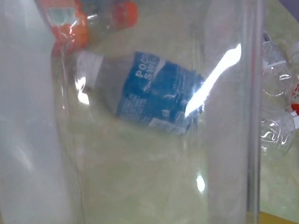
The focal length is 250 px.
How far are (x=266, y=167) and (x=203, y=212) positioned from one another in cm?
25.1

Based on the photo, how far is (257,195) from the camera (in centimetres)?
26.8

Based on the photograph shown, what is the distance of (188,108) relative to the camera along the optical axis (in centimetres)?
21.8

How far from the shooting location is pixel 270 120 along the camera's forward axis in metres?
0.239

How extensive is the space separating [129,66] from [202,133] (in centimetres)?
10.1

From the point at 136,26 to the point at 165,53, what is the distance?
0.153ft

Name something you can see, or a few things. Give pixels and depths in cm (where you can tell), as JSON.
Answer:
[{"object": "blue-label bottle", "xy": [153, 95], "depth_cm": 20.7}, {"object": "orange-label bottle", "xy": [62, 19], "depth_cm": 20.1}, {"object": "clear bottle", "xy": [125, 158]}]

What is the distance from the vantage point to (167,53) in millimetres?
303

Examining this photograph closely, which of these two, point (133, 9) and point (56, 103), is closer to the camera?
point (56, 103)

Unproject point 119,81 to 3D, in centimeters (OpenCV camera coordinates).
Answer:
(-2.6, -2.6, 21.0)

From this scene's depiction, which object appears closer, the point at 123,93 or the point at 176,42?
the point at 123,93

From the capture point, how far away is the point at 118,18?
25.0 cm

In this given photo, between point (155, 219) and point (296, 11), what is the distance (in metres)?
0.579

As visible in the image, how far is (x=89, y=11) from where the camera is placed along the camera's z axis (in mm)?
238

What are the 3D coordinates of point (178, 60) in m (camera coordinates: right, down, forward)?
(0.035, -0.062, 0.304)

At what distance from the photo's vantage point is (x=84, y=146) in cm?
21.6

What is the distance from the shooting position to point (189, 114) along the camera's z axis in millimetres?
222

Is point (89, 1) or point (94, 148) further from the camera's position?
point (89, 1)
